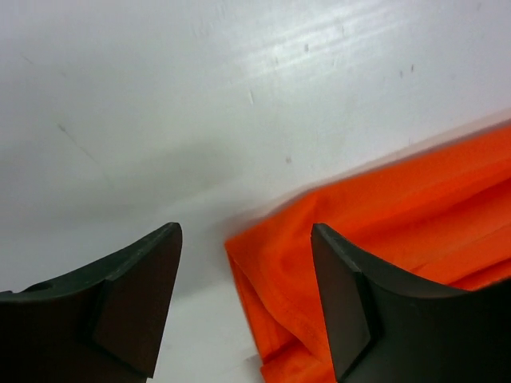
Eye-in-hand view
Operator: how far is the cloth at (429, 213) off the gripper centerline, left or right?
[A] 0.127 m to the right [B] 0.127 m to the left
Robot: A
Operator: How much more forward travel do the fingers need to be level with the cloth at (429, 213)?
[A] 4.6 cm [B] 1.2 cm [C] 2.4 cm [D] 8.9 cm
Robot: A
